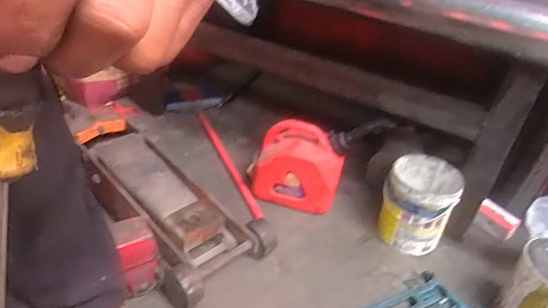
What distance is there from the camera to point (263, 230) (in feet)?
3.52

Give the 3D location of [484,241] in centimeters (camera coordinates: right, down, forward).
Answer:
(59.5, 24.6, 125.7)

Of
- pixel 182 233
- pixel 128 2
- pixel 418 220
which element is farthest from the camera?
pixel 418 220

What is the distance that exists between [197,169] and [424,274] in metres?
0.71

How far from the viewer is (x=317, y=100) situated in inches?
80.38

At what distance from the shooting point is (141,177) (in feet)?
3.77

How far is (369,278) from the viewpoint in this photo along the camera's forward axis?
1.12m

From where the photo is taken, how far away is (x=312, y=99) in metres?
2.03

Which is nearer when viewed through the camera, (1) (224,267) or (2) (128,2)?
(2) (128,2)

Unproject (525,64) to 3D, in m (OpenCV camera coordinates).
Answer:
(0.537, -0.191, 0.954)

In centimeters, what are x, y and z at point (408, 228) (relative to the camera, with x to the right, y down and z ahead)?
(34.5, 19.2, 114.0)

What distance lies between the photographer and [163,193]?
1.13 m

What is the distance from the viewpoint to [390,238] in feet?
3.95

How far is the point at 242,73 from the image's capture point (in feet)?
6.54

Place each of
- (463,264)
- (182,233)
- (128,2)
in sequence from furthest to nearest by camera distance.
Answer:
(463,264) > (182,233) > (128,2)

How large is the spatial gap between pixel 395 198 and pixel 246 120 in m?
0.73

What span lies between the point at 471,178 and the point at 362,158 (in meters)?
0.33

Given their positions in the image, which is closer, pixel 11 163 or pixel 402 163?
pixel 11 163

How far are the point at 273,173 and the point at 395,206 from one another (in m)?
0.34

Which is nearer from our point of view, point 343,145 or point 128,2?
point 128,2

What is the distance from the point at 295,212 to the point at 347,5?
0.57 metres

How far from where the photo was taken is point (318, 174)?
3.929 feet

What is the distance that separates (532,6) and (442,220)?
0.54 metres
